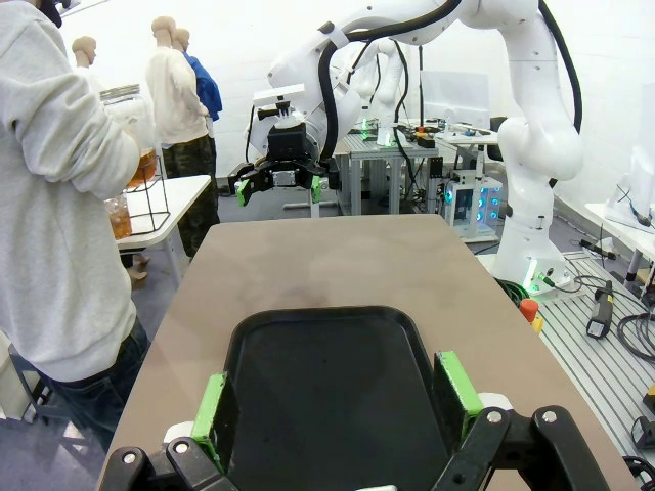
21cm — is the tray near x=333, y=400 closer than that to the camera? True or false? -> false
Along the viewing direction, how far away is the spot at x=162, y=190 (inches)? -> ~44.6in
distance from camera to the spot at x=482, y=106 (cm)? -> ~214.5cm
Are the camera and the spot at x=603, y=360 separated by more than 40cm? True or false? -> true
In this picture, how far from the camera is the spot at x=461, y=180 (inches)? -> ~105.5in
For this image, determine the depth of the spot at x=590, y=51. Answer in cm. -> ~230.3cm
